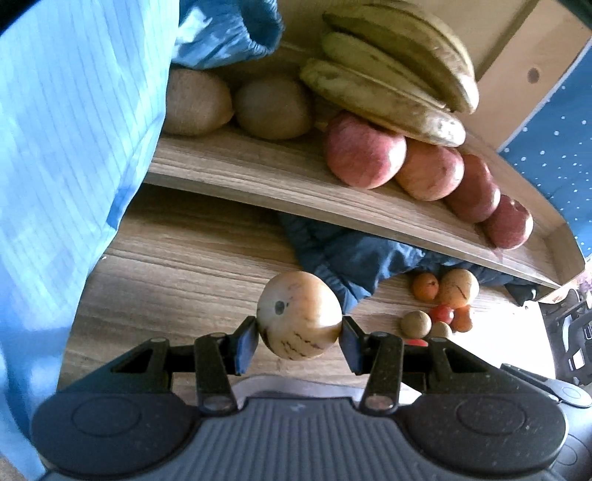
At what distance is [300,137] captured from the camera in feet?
0.70

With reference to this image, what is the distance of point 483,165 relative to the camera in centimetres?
22.1

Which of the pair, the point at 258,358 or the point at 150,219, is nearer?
the point at 258,358

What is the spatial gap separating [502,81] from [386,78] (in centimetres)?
16.3

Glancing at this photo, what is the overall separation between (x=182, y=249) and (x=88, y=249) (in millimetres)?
95

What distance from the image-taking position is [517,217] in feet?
0.74

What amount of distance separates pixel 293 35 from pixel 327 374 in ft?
0.87

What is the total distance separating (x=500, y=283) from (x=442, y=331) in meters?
0.19

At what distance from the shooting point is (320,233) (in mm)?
219

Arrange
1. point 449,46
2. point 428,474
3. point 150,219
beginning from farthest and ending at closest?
point 150,219 > point 449,46 > point 428,474

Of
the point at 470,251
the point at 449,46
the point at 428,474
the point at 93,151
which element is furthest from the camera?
the point at 470,251

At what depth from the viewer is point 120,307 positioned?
0.525ft

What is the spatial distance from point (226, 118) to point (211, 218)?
0.09 m

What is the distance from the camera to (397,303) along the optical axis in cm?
25.2

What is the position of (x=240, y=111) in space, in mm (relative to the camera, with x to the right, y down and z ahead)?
(-41, -103, 173)

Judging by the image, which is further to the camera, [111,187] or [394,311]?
[394,311]

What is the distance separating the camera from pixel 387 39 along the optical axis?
0.440 ft

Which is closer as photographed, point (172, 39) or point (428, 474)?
point (428, 474)

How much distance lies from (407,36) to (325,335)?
7.55 inches

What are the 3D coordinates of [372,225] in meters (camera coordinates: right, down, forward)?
(0.055, -0.023, 0.197)

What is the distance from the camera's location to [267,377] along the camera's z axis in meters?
0.16

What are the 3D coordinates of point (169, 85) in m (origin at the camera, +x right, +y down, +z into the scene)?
(-0.082, -0.108, 0.135)

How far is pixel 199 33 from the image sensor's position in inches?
4.67
